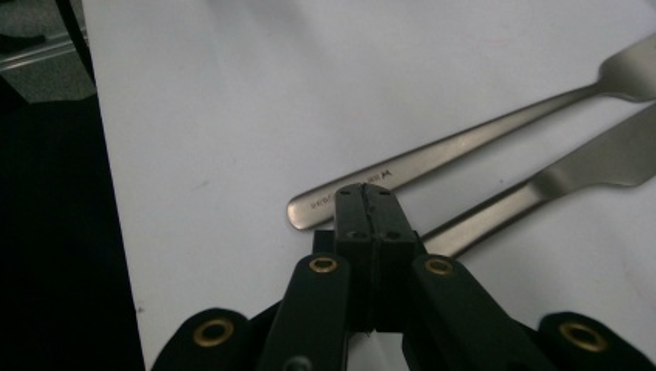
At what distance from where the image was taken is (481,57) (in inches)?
5.42

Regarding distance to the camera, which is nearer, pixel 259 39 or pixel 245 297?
pixel 245 297

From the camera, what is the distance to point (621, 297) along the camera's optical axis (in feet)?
0.333

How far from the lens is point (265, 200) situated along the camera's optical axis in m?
0.120

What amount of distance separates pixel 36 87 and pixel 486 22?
136.3 cm

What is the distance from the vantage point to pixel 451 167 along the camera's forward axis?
0.120 metres

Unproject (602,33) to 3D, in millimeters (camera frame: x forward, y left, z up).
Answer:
(139, -114, 63)

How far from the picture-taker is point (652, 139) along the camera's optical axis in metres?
0.117

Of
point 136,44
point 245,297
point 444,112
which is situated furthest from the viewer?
point 136,44

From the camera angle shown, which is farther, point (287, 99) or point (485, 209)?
point (287, 99)

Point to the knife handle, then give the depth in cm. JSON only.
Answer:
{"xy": [495, 212], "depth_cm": 11.1}

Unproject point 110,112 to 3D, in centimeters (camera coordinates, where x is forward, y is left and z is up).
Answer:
(13.8, 9.0, 3.0)

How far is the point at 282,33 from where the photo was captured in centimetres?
14.9

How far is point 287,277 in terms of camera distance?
0.109 metres

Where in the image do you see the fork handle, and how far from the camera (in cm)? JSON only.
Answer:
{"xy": [432, 158], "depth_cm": 12.1}

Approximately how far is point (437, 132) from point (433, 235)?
0.132 ft

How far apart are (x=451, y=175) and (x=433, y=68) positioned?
0.048 meters

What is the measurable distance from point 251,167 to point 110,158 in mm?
56

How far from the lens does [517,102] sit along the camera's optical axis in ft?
0.422
